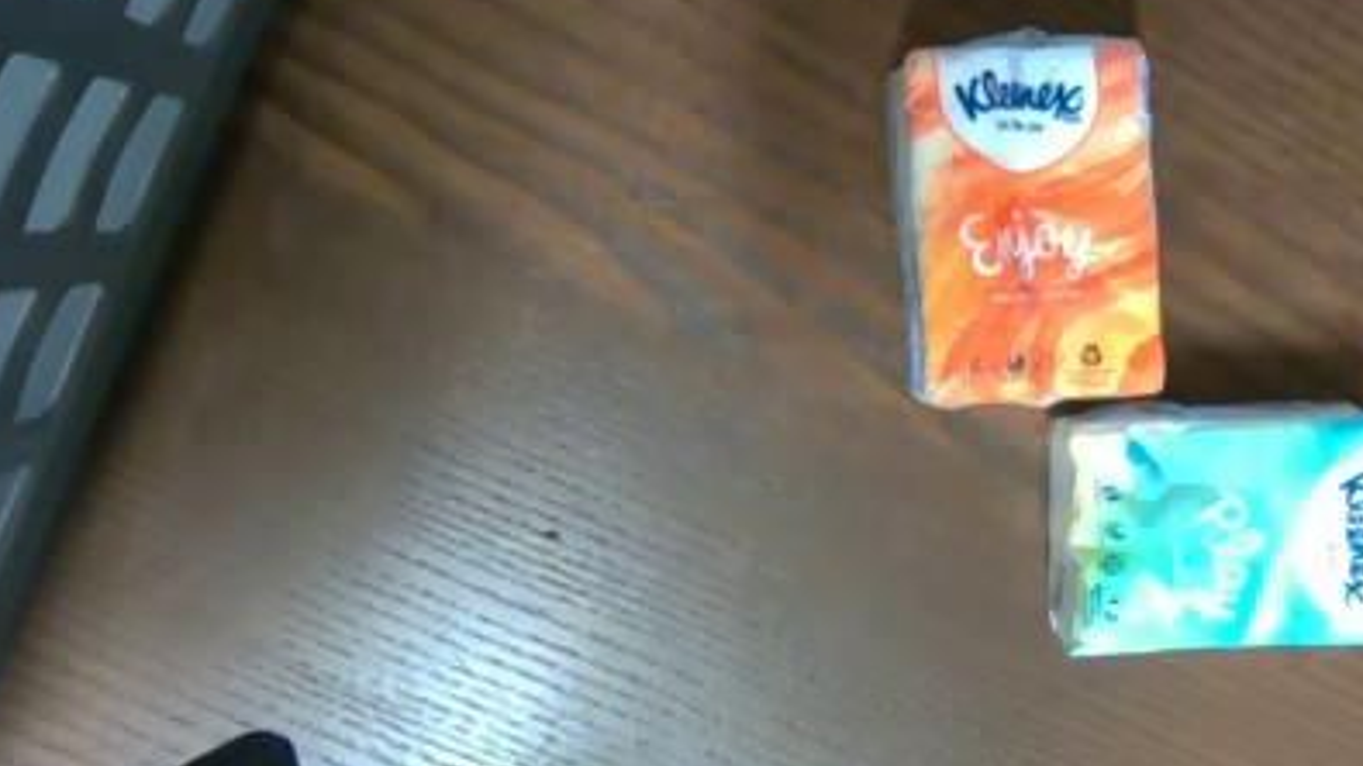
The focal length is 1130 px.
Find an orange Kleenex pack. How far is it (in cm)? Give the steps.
Pixel: (1023, 105)
Edge pixels: (1015, 36), (1037, 405)
Size in pixels = sqrt((1037 - 1015)^2 + (405 - 36)^2) = 370 px
Real size ≈ 7.6 cm
Depth = focal length * real size / size in pixels = 1130 * 7.6 / 370 = 23.2 cm
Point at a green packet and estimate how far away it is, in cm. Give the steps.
Pixel: (1223, 505)
Edge pixels: (1224, 407), (1229, 645)
Size in pixels = sqrt((1229 - 1224)^2 + (645 - 407)^2) = 238 px
Real size ≈ 5.1 cm
Depth = focal length * real size / size in pixels = 1130 * 5.1 / 238 = 24.2 cm
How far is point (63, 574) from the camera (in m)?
0.249
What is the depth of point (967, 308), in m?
0.230
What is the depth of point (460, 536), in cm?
25.6
